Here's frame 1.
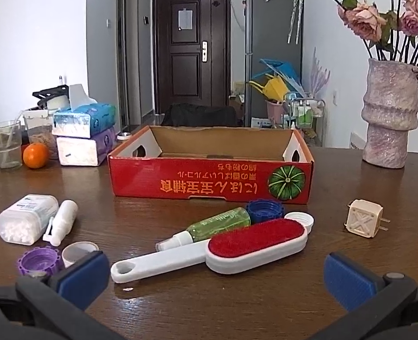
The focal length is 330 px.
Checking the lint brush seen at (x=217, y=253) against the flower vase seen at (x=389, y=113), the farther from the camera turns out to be the flower vase.
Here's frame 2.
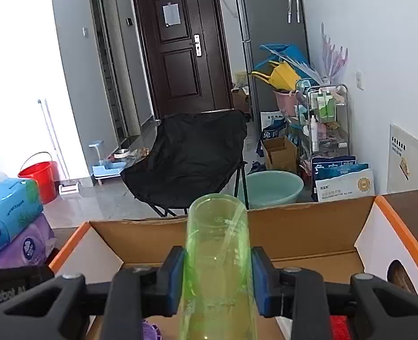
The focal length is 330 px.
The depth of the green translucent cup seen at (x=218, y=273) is 119 millimetres.
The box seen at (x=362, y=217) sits 318 millimetres from the camera.
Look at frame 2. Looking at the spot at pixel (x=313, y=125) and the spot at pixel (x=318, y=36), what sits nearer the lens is the spot at pixel (x=313, y=125).
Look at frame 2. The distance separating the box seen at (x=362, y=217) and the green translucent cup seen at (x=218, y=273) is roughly 255 millimetres.
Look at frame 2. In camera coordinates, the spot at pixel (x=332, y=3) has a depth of 1723 millimetres.
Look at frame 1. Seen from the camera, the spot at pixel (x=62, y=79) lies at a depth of 2775 millimetres.
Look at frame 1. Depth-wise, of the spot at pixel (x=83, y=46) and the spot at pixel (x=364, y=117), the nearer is the spot at pixel (x=364, y=117).
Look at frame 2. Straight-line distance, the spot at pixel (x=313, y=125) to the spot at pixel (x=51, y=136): 2055 millimetres.
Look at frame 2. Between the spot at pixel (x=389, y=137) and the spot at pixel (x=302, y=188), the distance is 620 millimetres.
